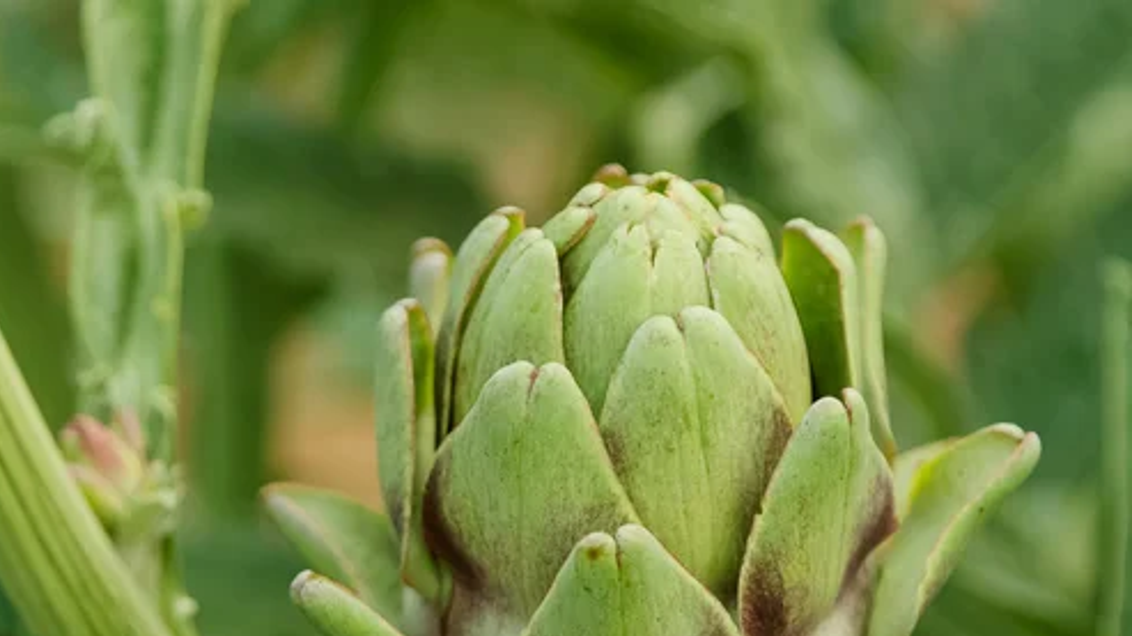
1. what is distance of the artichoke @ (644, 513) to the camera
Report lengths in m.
Approximately 0.370 meters.
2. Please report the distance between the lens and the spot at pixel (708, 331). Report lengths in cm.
The spot at pixel (708, 331) sits about 36.4 centimeters away.
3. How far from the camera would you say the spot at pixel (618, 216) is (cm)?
37.8 centimeters.
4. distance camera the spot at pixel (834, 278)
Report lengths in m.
That's 0.384 meters.
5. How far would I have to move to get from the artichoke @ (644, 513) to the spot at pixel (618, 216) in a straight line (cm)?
approx 4.0 centimeters
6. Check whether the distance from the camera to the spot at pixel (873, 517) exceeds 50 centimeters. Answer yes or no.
No
